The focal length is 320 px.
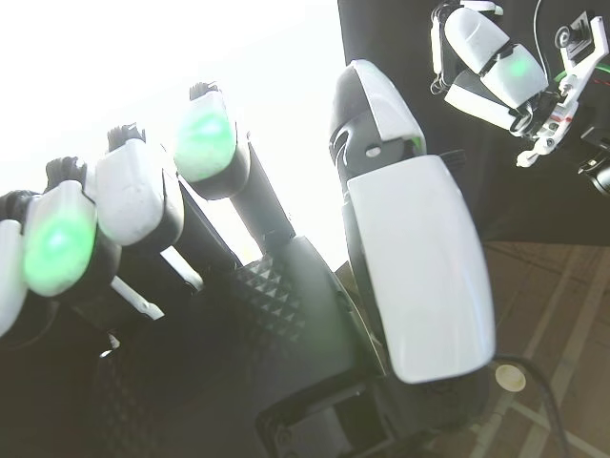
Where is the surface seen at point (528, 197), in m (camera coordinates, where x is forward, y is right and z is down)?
(0.902, 0.616, -0.174)

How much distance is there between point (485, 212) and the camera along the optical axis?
950mm

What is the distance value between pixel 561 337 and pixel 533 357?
0.271 metres

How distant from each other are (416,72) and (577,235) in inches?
29.69

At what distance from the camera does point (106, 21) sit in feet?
1.032

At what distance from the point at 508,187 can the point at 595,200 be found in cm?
25.1

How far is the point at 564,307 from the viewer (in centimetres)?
217.4

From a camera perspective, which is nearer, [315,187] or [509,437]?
[315,187]

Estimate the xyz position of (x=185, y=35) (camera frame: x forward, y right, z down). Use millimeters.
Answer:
(372, -160, -268)

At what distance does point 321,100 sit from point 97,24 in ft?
1.120

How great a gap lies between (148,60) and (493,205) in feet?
3.045

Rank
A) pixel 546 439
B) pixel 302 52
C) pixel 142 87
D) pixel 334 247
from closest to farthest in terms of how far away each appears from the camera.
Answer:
1. pixel 142 87
2. pixel 302 52
3. pixel 334 247
4. pixel 546 439

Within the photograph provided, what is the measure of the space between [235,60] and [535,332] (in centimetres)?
241.5

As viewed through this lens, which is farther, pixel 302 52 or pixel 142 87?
pixel 302 52

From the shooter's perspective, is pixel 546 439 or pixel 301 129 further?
pixel 546 439

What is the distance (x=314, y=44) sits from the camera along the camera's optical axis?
1.644 feet

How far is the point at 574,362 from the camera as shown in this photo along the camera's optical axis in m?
1.929

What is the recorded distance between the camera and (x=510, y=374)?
188.0cm

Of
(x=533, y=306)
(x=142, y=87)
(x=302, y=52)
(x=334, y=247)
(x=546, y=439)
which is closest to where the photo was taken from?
(x=142, y=87)

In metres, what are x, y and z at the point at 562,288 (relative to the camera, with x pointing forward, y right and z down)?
(2.273, 1.817, 0.236)

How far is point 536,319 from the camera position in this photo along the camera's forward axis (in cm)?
214.2

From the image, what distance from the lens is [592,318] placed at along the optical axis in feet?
6.910

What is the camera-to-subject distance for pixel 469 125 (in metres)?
0.761
